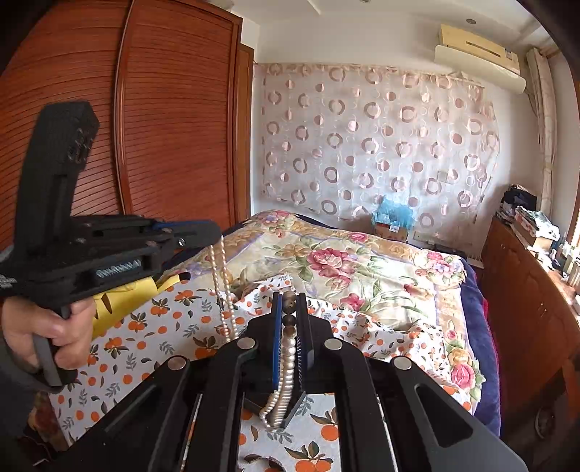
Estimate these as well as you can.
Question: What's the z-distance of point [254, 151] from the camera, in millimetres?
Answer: 2208 mm

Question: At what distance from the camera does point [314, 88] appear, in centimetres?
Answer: 166.9 cm

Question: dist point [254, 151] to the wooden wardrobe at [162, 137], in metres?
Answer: 1.513 m

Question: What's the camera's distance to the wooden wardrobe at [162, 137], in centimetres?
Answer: 80.0 cm

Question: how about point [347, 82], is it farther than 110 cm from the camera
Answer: yep

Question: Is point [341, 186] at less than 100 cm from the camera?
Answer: nope

